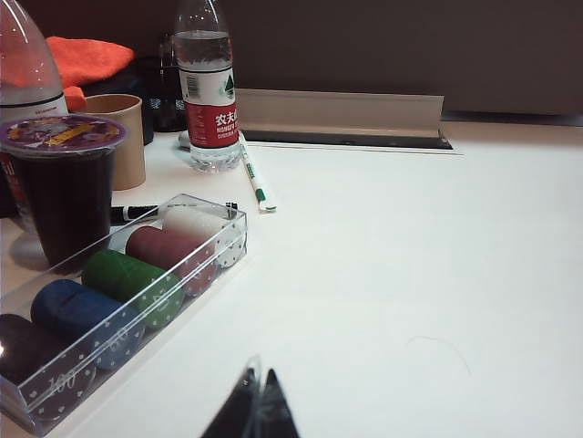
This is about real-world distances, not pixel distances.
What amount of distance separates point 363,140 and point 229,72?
0.812ft

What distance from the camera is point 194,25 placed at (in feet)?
1.470

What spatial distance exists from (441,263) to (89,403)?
0.291 m

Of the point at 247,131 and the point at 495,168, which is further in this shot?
the point at 247,131

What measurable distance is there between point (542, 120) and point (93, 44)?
28.54 inches

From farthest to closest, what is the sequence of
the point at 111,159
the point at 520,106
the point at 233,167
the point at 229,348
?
the point at 520,106 > the point at 233,167 > the point at 111,159 > the point at 229,348

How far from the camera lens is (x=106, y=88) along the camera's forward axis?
1.718 feet

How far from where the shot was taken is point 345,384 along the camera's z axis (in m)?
0.262

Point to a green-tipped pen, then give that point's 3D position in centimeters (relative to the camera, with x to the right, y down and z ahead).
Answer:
(252,172), at (-5.8, -5.9, 51.4)

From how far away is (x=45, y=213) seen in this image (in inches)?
12.32

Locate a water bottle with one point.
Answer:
[208,87]

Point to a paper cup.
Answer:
(131, 153)

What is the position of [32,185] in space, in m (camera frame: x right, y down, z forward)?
(-0.191, -0.025, 0.298)

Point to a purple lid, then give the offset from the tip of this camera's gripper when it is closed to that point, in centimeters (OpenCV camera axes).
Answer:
(62, 133), offset (-16.8, -10.2, 21.6)

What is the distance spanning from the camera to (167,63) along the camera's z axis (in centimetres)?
64.1

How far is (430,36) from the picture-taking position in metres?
0.643

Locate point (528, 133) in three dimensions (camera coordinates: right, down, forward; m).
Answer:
(0.374, -0.141, 0.678)

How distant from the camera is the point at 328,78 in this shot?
0.686 metres

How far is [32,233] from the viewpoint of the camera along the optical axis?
40.3 centimetres

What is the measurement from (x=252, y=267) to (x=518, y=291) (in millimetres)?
223

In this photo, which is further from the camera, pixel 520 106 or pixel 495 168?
pixel 520 106
